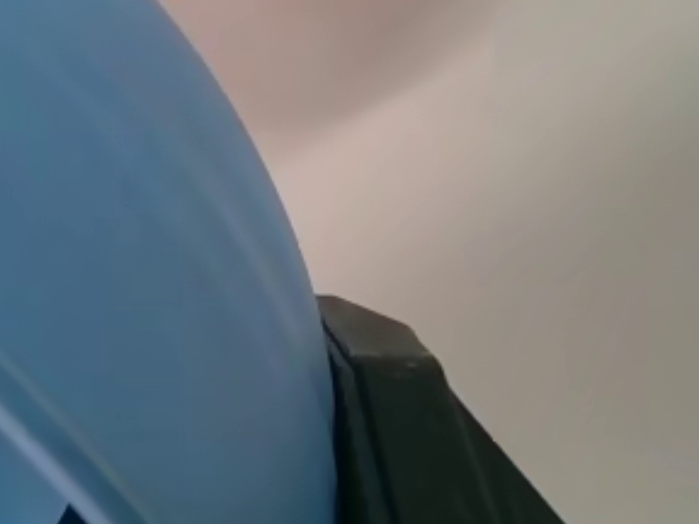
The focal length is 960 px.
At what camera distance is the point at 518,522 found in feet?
0.221

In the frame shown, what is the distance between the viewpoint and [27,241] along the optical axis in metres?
0.052

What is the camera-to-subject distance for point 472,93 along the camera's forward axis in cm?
19.7

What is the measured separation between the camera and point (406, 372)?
76mm

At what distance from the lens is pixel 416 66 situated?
0.201 meters

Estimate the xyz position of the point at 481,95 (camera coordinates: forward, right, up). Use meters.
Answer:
(0.197, 0.026, 0.033)

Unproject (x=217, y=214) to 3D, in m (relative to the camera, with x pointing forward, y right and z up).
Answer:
(0.064, -0.009, 0.003)

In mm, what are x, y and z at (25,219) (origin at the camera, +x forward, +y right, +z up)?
(53, -18, 2)

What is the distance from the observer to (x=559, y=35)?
0.628 ft

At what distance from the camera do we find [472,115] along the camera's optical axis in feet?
0.648

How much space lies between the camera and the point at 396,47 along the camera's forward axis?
20.2cm

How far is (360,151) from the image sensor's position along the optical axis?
206 millimetres
